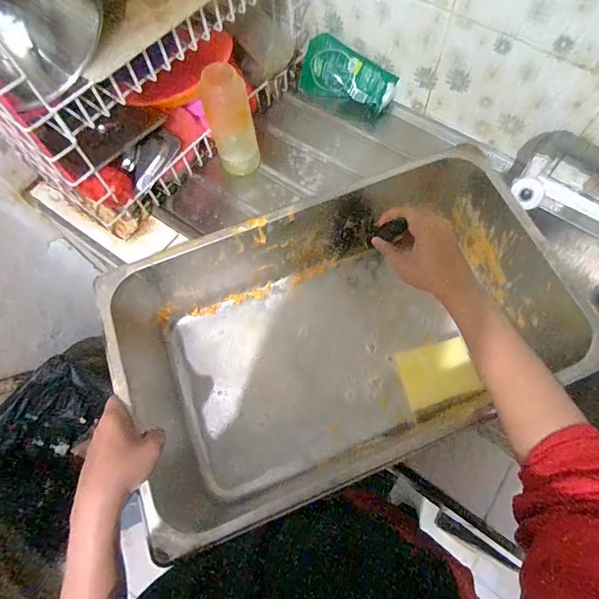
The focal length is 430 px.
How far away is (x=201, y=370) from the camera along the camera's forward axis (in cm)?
63.5

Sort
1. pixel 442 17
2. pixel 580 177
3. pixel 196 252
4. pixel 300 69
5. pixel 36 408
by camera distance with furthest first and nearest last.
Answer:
1. pixel 36 408
2. pixel 300 69
3. pixel 580 177
4. pixel 442 17
5. pixel 196 252

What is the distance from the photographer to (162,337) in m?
0.635

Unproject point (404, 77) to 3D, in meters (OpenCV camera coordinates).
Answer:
(0.193, -0.407, 0.756)

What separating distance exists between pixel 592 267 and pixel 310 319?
0.543m

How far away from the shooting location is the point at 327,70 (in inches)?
31.27

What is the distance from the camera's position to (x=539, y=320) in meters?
0.549

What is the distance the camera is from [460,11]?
0.597m

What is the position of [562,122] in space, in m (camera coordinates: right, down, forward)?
(0.409, -0.275, 0.633)

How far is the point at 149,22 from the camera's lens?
0.546m

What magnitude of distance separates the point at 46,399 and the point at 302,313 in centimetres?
81.3

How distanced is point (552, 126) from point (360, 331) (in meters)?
0.447

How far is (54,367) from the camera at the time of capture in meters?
1.105

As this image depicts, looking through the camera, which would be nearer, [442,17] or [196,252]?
[196,252]

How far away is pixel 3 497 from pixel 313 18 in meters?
1.272

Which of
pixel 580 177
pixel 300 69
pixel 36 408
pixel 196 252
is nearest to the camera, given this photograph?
pixel 196 252

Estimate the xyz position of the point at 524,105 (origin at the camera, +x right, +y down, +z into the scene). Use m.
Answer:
(0.362, -0.311, 0.654)

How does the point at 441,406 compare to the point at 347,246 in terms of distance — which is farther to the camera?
the point at 347,246

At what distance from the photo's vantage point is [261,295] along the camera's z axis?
666 mm

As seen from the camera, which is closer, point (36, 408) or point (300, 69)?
point (300, 69)

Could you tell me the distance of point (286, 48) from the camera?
74.6 cm

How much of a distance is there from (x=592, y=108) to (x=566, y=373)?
1.326ft

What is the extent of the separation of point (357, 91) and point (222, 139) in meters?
0.287
